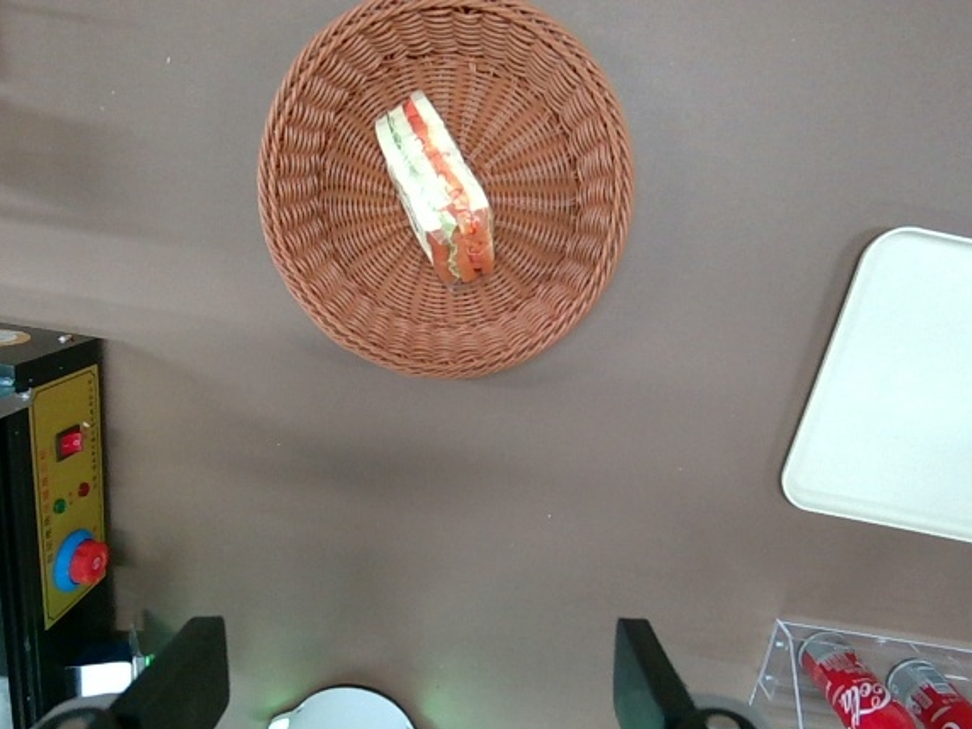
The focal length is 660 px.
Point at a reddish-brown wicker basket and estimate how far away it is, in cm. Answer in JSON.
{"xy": [529, 109], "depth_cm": 53.1}
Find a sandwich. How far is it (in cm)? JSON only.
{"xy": [442, 196], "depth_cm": 44.9}
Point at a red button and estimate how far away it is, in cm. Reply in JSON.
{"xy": [90, 556], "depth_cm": 61.6}
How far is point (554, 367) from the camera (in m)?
0.606
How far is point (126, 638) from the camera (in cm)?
72.0
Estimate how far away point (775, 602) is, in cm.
66.7
